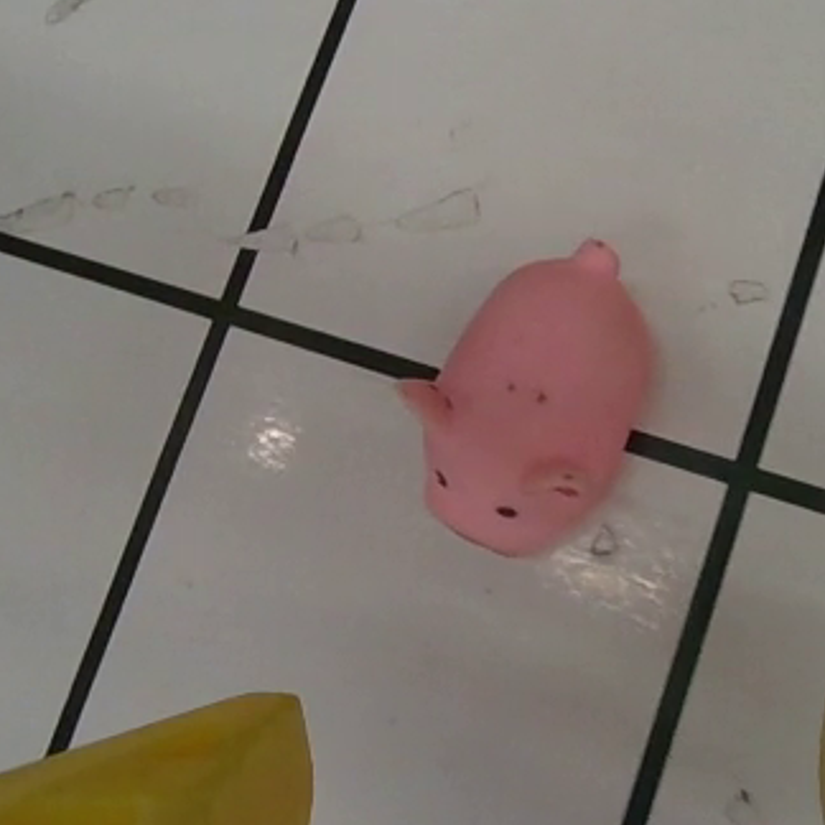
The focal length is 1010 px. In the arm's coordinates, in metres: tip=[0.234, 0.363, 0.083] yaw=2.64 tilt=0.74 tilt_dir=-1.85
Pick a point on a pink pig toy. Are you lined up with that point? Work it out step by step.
Pink pig toy: at (530, 411)
Spot straight below the gripper: (651, 695)
Offset right in the picture: about -0.012 m
Offset up in the picture: about 0.041 m
Picture right, in the arm's axes = (cos(yaw), sin(yaw)) = (cos(2.64), sin(2.64)) = (-0.877, 0.481)
Picture up, in the arm's axes = (-sin(yaw), cos(yaw)) = (-0.481, -0.877)
Move = offset right * picture right + offset up * picture up = -0.012 * (-0.877, 0.481) + 0.041 * (-0.481, -0.877) = (-0.009, -0.042) m
Target = tip + move = (0.234, 0.363) + (-0.009, -0.042) = (0.225, 0.321) m
Distance to move = sqrt((-0.009)^2 + (-0.042)^2) = 0.043 m
Lined up (within 0.02 m)? 0.043 >= 0.02, so no
